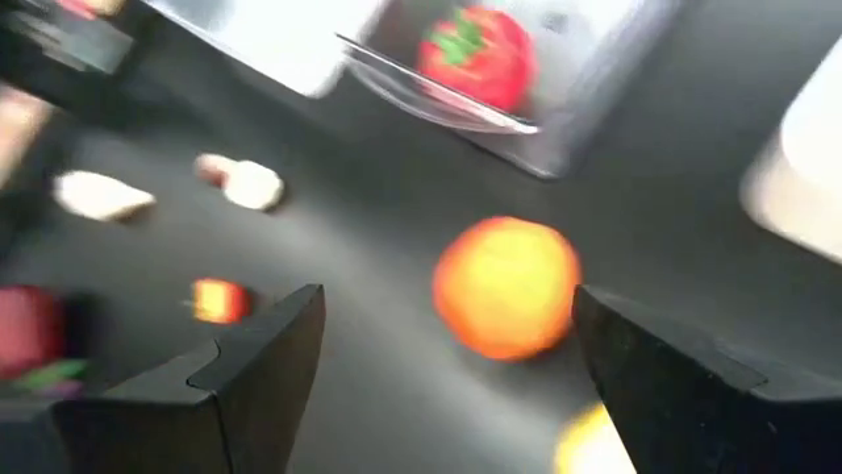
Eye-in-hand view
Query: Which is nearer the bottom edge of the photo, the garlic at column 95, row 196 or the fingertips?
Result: The fingertips.
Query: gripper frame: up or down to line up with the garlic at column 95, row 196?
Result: Down.
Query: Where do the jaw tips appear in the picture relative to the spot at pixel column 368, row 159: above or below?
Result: Below.
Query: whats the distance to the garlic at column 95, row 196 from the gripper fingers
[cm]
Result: Roughly 43.0 centimetres.
